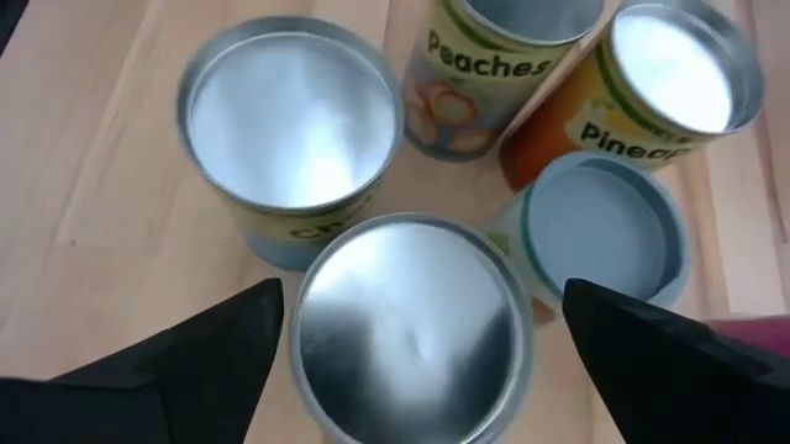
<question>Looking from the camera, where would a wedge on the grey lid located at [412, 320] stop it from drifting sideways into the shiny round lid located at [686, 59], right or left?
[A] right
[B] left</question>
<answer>[A]</answer>
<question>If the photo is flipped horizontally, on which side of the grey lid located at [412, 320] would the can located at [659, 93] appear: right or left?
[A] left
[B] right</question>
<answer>[A]</answer>
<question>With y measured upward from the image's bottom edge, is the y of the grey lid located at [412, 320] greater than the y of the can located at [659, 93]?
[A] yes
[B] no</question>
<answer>[B]</answer>
